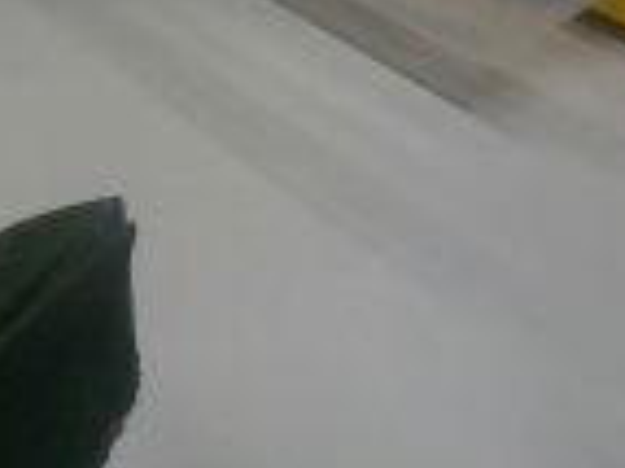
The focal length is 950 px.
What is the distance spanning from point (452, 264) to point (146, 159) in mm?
88

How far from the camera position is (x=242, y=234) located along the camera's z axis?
23.8 cm

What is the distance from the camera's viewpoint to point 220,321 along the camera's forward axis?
0.216 meters

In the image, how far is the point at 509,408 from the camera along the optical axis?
0.651 ft

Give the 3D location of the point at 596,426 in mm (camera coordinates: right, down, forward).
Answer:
(59, 40, 194)

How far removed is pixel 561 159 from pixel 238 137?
0.300ft

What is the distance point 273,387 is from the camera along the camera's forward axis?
20.2 centimetres

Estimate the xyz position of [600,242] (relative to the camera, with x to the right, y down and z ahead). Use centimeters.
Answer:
(7.4, 0.2, 23.7)

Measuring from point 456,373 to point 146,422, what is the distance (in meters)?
0.065

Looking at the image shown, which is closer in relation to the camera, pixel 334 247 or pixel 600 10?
pixel 334 247

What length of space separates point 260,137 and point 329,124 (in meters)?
0.021

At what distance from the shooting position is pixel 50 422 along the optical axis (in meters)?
0.078

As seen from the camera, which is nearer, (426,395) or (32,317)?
(32,317)

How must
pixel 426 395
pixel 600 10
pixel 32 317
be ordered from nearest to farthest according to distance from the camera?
pixel 32 317, pixel 426 395, pixel 600 10

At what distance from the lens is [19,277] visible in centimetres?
7.8

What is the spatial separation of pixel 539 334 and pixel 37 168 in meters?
0.136

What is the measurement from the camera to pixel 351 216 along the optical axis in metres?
0.244

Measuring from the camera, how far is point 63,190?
0.250 metres

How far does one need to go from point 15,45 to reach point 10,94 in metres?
0.028

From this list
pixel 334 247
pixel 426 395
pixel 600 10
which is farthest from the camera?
pixel 600 10

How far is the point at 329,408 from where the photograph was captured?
0.651ft

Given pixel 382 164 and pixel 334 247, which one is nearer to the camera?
pixel 334 247

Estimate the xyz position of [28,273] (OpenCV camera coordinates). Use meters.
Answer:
(-0.022, 0.003, 0.078)
